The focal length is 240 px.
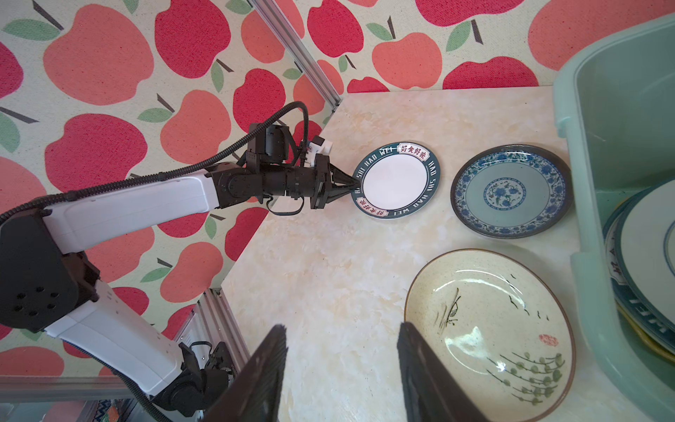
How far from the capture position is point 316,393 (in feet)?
1.29

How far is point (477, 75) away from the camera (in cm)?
48.6

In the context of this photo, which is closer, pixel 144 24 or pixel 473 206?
pixel 473 206

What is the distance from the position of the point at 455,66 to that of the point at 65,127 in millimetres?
810

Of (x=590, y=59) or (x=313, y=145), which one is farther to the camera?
(x=313, y=145)

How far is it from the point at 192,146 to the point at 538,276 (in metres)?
0.75

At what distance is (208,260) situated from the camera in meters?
0.73

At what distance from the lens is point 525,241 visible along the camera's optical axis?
321mm

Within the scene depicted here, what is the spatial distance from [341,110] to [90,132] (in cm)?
61.8

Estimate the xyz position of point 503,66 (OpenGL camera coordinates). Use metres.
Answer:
(0.308, 0.238, -0.444)

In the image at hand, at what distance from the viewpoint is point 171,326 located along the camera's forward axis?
70.7cm

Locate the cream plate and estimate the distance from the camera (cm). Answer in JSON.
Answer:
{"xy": [489, 329], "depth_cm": 29.9}

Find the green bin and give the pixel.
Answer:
(584,120)

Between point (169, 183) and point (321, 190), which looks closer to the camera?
point (169, 183)

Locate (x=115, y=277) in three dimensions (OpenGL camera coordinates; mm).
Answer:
(-566, -179, -591)

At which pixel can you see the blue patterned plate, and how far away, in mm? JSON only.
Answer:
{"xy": [512, 190], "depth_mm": 358}

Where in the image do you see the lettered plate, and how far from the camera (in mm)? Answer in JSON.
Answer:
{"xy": [396, 180], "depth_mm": 490}

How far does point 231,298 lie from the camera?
64.9 cm

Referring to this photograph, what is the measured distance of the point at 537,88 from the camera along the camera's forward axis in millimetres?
415

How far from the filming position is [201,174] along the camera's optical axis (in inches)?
13.77

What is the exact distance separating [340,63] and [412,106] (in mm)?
267

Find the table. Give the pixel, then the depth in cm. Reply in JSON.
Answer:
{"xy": [329, 278], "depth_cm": 48.6}
